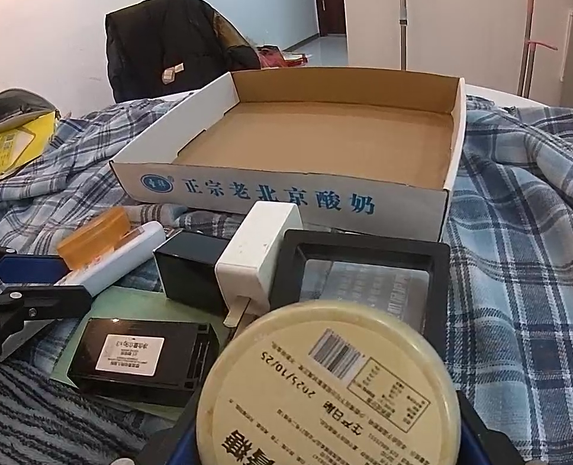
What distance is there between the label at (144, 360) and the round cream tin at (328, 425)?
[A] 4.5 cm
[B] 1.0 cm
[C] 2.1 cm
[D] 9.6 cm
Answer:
D
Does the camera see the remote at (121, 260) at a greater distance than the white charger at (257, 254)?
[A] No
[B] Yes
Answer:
B
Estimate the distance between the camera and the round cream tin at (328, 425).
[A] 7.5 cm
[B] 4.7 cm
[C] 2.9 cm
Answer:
A
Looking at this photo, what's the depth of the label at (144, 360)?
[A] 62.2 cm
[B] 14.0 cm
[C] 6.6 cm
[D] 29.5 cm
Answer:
B
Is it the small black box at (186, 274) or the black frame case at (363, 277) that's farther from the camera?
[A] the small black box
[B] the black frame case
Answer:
A
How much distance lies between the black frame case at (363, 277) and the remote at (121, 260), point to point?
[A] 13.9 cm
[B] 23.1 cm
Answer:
A
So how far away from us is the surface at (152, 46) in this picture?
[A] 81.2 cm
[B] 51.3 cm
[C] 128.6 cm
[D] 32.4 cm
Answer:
C
